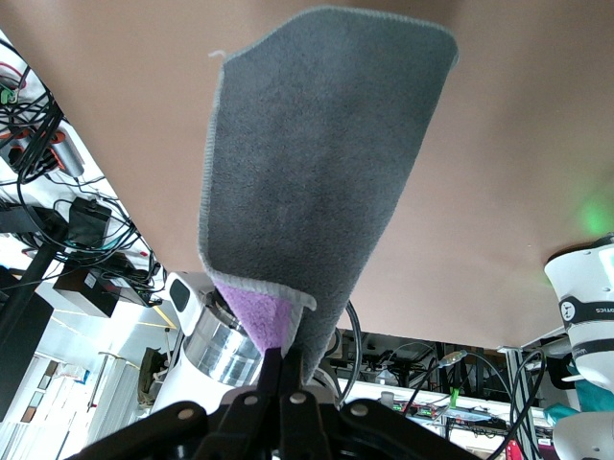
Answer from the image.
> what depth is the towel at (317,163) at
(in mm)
I'd estimate 200 mm.
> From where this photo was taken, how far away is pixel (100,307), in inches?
About 45.1 in.
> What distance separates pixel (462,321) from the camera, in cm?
107.8 cm, roughly.
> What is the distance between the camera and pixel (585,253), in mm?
684 mm.
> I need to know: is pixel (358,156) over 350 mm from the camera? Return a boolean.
false
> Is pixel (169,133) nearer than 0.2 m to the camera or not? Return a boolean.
false
